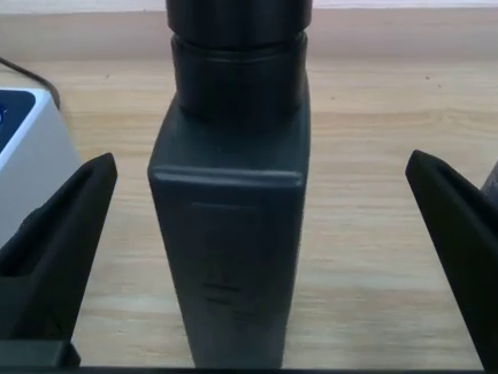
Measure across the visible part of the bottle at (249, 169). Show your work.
Physical size ≈ 3.2 cm
Opposite edges: (148, 168), (307, 171)
Size in pixels = √((307 − 148)² + (171 − 168)²) = 159 px
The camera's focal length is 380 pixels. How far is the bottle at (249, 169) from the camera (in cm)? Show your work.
Distance from the camera = focal length × physical size / size in pixels = 380 × 3.2 / 159 = 7.6 cm
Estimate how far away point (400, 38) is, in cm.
37.7
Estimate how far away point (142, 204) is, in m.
0.222
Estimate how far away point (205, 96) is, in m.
0.079
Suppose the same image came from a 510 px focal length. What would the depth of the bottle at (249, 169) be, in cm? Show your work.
Distance from the camera = focal length × physical size / size in pixels = 510 × 3.2 / 159 = 10.3 cm
